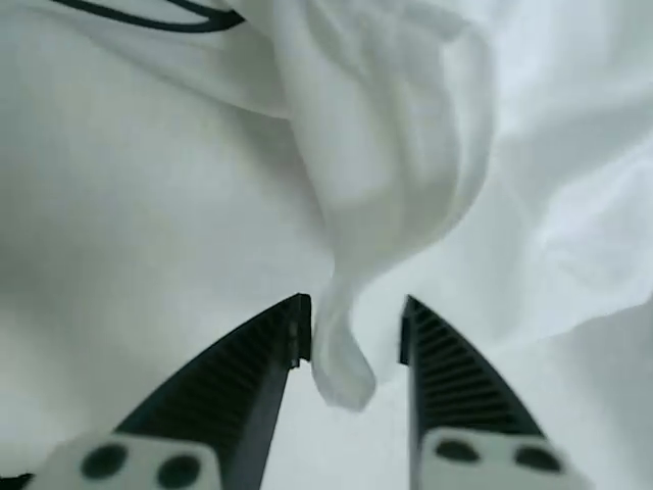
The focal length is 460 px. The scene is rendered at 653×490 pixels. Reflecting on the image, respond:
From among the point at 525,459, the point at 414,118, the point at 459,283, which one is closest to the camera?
the point at 525,459

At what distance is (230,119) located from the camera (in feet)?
0.474

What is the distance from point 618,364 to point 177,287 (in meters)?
0.169

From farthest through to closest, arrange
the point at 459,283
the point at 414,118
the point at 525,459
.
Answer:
1. the point at 459,283
2. the point at 414,118
3. the point at 525,459

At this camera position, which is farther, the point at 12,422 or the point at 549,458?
the point at 12,422

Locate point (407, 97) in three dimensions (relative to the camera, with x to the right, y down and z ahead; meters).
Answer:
(0.021, -0.044, 0.136)

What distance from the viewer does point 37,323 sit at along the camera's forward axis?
0.169 meters

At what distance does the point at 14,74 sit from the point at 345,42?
3.95 inches

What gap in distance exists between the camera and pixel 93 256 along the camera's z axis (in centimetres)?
16.0

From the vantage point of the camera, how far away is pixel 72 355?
0.173 m

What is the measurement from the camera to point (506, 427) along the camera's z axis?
0.089 m

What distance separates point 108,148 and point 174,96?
2.8 cm

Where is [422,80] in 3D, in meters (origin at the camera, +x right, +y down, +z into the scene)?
(0.025, -0.048, 0.134)

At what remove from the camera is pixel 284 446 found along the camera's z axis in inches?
7.46

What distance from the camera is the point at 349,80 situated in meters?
0.135

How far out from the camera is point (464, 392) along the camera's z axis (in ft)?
0.327

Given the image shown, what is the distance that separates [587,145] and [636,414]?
114mm

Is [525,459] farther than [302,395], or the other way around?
[302,395]

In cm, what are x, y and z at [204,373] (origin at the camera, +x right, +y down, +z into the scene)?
(-3.0, 2.9, 10.5)

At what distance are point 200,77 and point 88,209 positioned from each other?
0.059 m

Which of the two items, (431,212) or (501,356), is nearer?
(431,212)

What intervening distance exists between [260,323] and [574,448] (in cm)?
15.0

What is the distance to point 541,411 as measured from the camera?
185mm
